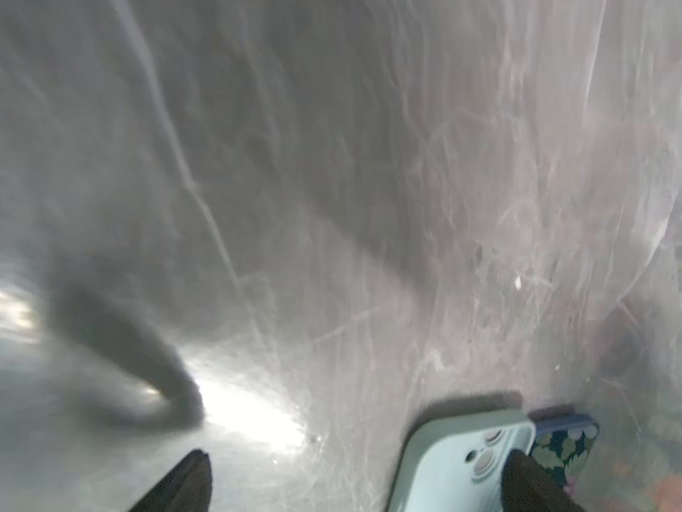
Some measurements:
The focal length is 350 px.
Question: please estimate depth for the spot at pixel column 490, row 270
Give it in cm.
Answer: approx. 14.1 cm

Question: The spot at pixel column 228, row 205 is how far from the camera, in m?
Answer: approx. 0.093 m

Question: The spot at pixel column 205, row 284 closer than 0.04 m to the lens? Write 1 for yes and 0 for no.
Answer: 0

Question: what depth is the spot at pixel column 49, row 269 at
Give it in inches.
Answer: approx. 3.2 in

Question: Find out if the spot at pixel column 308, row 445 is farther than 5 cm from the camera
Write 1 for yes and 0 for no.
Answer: 1

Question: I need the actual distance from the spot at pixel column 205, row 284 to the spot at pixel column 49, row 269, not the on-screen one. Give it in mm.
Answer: approx. 32 mm

